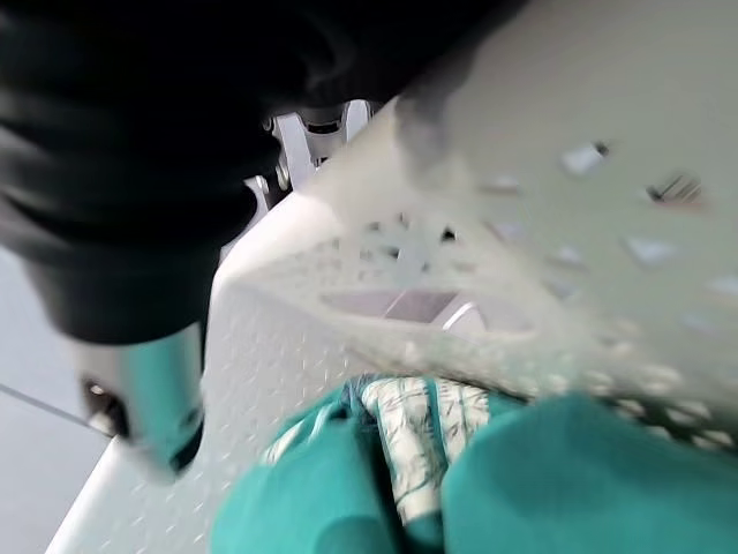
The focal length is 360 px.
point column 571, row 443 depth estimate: 85 millimeters
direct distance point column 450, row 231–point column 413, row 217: 10 millimeters
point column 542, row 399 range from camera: 103 millimeters
